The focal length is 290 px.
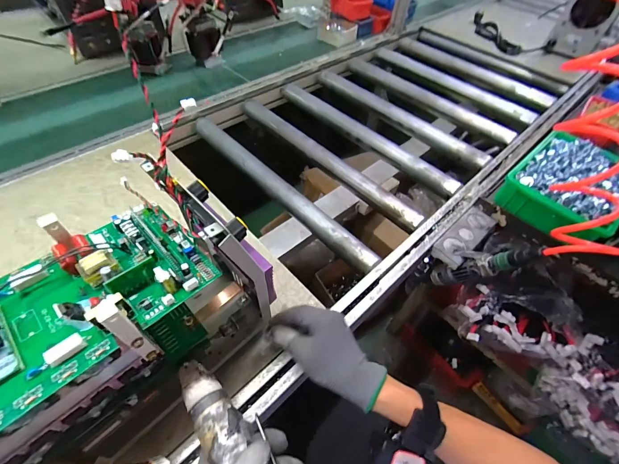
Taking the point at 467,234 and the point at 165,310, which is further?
the point at 467,234

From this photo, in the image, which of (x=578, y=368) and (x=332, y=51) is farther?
(x=332, y=51)

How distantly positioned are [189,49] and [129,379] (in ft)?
3.11

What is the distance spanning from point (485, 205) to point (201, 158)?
49.20 inches

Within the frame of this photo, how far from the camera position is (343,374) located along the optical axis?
0.34 meters

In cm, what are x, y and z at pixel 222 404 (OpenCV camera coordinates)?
(-8.7, 17.3, 29.5)

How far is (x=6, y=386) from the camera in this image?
0.21 m

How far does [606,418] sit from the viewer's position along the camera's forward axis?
2.026 ft

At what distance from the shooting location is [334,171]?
685 mm

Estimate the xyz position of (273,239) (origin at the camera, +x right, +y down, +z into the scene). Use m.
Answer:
(-0.105, 0.021, 0.854)

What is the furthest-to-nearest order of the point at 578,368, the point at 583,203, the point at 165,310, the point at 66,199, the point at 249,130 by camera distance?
1. the point at 249,130
2. the point at 578,368
3. the point at 66,199
4. the point at 583,203
5. the point at 165,310

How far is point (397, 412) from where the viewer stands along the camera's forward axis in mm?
323

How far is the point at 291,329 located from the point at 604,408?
0.69 m

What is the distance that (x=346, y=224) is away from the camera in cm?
130.2

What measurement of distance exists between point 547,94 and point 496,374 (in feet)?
3.27

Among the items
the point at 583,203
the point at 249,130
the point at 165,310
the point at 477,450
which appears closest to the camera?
the point at 165,310

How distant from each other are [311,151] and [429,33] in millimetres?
957

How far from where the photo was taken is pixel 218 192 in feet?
5.04

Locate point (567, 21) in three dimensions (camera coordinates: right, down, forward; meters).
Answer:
(0.905, -0.741, 1.033)

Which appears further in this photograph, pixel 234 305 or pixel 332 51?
pixel 332 51

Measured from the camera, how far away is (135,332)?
237 millimetres

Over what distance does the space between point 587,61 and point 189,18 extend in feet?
3.02

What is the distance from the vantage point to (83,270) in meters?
0.25
